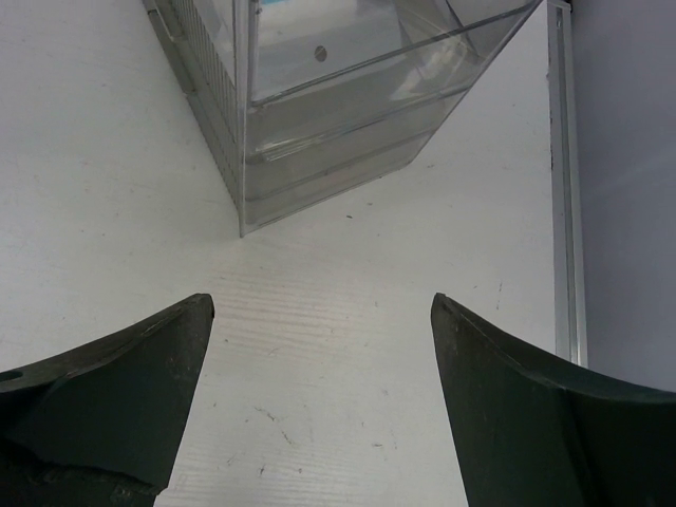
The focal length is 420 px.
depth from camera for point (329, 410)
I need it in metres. 0.292 metres
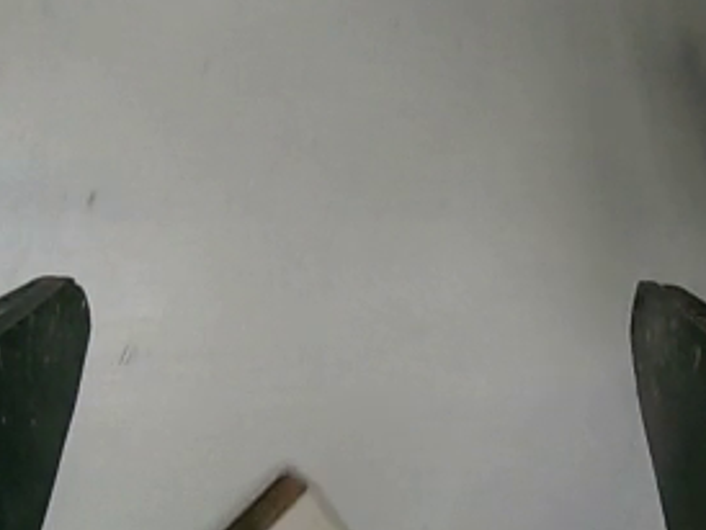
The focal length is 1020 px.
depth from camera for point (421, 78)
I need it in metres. 0.313 metres
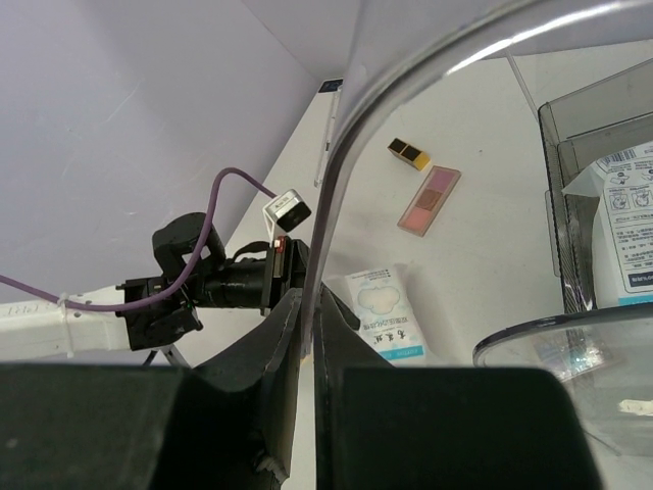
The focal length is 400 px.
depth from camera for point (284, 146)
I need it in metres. 0.966 metres
